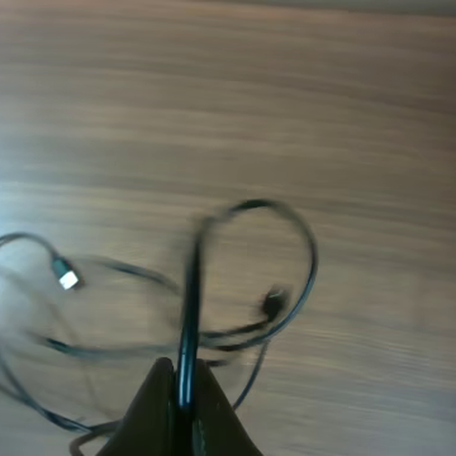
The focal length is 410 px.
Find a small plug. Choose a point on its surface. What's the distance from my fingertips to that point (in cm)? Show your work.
Where the fingertips would meet: at (181, 378), depth ≈ 9.5 cm
Small plug: at (61, 266), depth ≈ 39.4 cm
Forward = object depth - fingertip depth = 39.4 - 9.5 = 29.9 cm
Right of the fingertips ≈ -11.6 cm
Down from the fingertips ≈ 0.3 cm
Total distance = sqrt(forward^2 + right^2 + down^2) = sqrt(29.9^2 + (-11.6)^2 + 0.3^2) = 32.1 cm
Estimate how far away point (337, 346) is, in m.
0.37
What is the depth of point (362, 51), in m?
0.44
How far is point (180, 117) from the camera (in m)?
0.43
